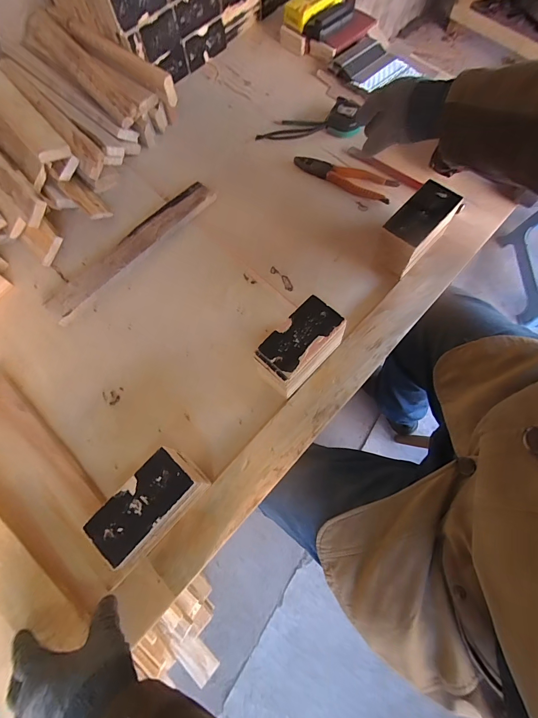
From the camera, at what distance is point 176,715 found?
280 mm

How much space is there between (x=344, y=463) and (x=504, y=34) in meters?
2.08

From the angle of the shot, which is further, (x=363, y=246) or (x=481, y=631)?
(x=363, y=246)

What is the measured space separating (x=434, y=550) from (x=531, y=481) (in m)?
0.20

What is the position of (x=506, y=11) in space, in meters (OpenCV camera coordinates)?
(1.018, -1.485, 1.421)

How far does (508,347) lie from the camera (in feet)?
1.72

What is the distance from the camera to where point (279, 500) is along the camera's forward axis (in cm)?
52.5

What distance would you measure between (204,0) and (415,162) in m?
0.49

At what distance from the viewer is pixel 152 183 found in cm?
61.8

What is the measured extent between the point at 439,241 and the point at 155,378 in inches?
20.00

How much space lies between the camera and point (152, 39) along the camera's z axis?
1.992 feet

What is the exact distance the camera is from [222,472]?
0.44 m

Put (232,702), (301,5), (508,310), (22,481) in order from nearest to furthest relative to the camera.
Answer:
(22,481) → (301,5) → (232,702) → (508,310)

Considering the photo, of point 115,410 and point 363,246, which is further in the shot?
point 363,246

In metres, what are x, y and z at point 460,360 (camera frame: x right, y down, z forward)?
(0.313, 0.002, 0.543)

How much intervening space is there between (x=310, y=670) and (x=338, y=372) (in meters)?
0.87

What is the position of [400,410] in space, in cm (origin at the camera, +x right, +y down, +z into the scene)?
(36.5, 14.4, 92.2)

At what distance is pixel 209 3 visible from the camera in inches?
24.63

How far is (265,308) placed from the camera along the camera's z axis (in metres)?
0.54

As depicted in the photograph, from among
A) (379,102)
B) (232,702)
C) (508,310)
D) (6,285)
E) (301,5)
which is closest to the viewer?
(379,102)

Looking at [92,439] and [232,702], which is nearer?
[92,439]

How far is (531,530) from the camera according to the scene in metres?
0.24

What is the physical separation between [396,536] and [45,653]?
39.7 centimetres
